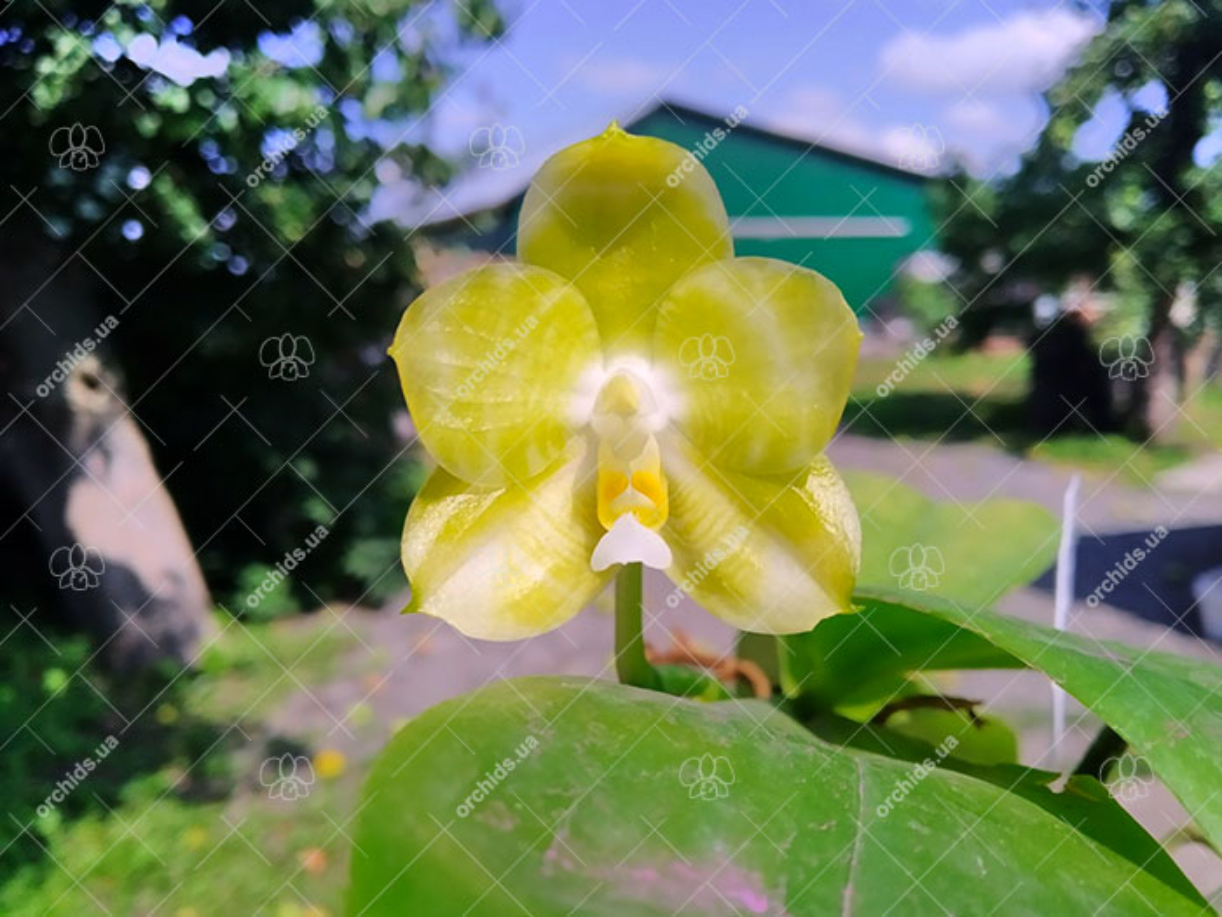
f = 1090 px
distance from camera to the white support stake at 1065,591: 18.0 cm
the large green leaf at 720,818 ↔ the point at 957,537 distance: 11.0 cm
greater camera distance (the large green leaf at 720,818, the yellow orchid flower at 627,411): The yellow orchid flower
